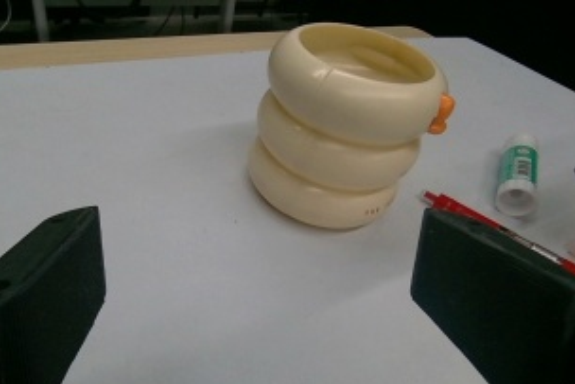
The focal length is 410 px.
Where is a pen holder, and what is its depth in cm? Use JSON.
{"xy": [356, 99], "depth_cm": 20.2}
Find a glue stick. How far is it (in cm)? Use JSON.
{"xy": [515, 199], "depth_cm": 29.9}
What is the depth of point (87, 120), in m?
0.312
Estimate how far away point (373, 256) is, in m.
0.255
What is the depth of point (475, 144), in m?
0.377
